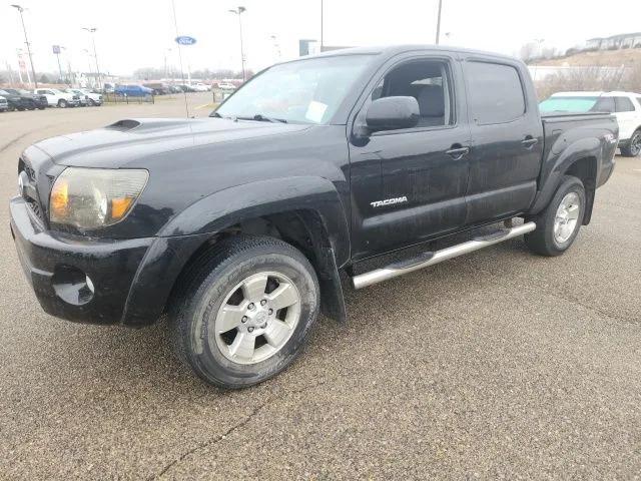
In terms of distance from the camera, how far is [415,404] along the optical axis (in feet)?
7.86

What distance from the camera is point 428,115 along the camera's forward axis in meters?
3.31

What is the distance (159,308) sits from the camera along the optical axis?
221cm

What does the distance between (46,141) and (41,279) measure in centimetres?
95

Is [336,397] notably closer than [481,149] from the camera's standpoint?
Yes

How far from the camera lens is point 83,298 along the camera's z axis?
7.08 ft

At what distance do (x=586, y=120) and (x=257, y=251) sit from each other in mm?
3567

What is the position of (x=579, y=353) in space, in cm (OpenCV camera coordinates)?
(158, 69, 287)

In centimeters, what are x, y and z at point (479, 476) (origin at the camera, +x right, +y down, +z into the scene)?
(66, 98, 196)

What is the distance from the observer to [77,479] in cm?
193

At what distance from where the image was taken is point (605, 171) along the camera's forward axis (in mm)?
4699

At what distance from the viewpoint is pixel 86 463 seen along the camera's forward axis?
6.60 ft

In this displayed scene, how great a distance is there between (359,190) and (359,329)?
98 centimetres

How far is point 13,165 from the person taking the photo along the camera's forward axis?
373 inches

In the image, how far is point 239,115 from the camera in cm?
334

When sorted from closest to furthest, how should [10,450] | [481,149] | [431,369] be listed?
1. [10,450]
2. [431,369]
3. [481,149]

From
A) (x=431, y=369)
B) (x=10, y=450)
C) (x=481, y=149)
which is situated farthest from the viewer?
(x=481, y=149)

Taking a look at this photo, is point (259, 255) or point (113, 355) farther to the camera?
point (113, 355)

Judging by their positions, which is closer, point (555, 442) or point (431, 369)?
point (555, 442)

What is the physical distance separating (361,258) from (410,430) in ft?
3.59

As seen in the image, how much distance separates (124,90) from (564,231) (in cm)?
5469

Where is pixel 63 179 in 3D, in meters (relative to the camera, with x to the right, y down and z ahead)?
(-1.16, -0.27, 2.13)

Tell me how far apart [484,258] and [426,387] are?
2.30 m
